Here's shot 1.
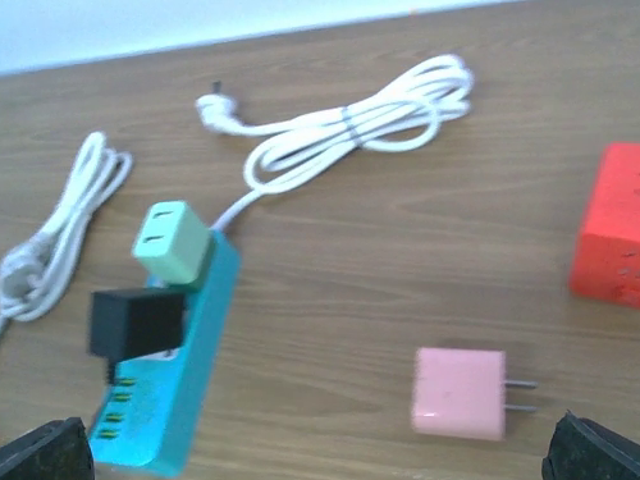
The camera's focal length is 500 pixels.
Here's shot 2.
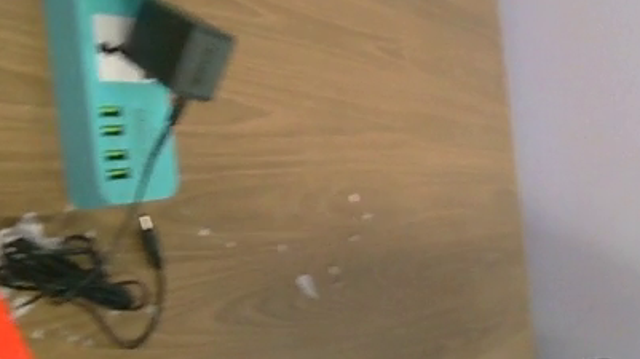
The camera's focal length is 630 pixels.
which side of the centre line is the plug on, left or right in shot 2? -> left
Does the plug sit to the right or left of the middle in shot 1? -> left
